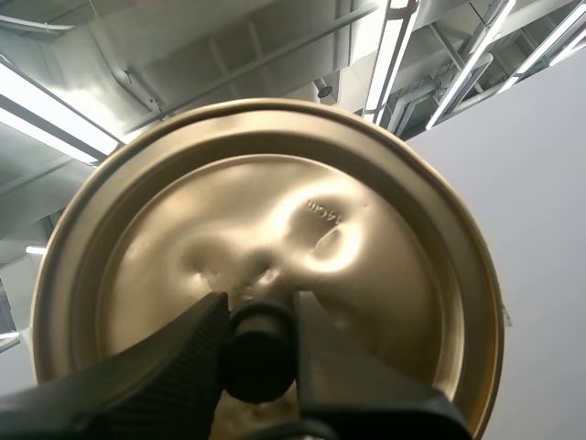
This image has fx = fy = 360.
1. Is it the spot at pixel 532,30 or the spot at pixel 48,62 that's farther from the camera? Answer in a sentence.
Depth comparison of the spot at pixel 532,30 and the spot at pixel 48,62: the farther is the spot at pixel 532,30.
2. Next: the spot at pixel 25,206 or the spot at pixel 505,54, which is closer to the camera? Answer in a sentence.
Of the spot at pixel 25,206 and the spot at pixel 505,54, nearest the camera position is the spot at pixel 25,206.
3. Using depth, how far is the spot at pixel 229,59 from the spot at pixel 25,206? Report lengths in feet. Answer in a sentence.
The real-world distance between the spot at pixel 229,59 and the spot at pixel 25,206 is approximately 5.8 feet.
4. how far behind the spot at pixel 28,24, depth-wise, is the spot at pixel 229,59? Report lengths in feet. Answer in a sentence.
The spot at pixel 229,59 is farther from the camera than the spot at pixel 28,24 by 1.6 feet.
